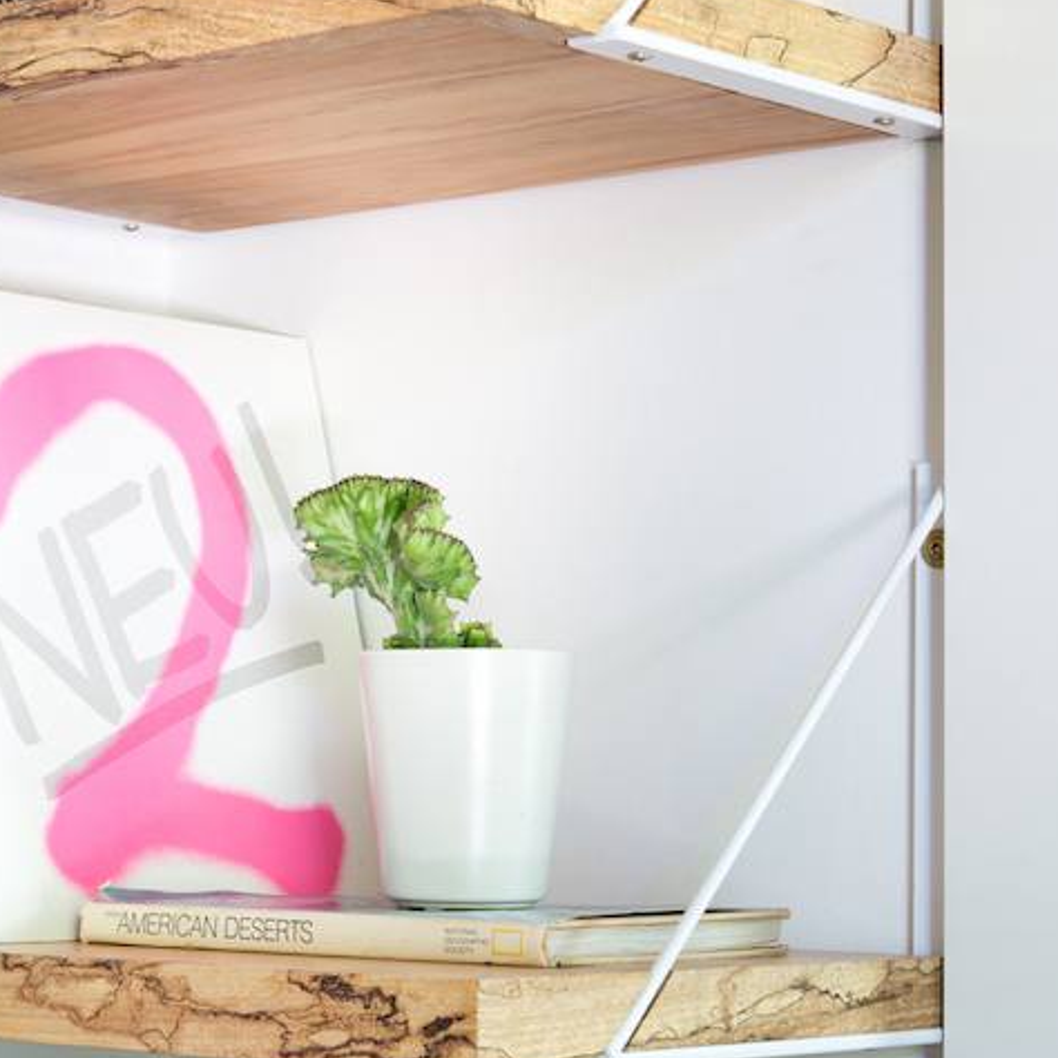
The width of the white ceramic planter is 9 cm.
